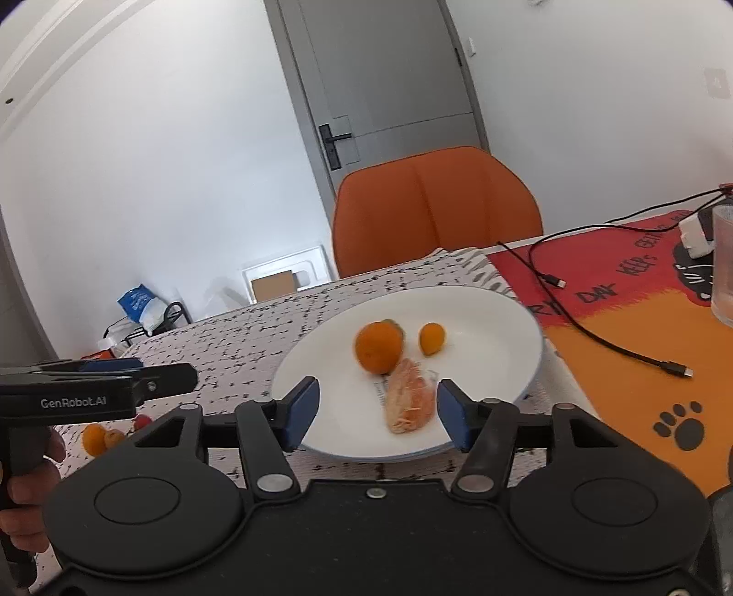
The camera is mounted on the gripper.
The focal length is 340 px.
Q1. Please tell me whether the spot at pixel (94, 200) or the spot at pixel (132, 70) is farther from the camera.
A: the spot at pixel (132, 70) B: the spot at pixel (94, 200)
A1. B

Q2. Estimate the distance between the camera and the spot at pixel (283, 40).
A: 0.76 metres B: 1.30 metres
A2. B

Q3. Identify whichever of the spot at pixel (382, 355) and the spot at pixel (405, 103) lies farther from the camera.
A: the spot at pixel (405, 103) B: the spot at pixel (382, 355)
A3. A

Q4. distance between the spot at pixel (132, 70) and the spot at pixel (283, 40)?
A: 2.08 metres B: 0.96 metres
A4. B

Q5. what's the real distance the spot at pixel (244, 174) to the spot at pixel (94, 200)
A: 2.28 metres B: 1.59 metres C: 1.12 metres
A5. C

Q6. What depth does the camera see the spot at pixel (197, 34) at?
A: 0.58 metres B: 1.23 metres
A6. B

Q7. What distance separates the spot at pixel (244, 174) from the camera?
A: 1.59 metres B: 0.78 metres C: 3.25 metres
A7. A

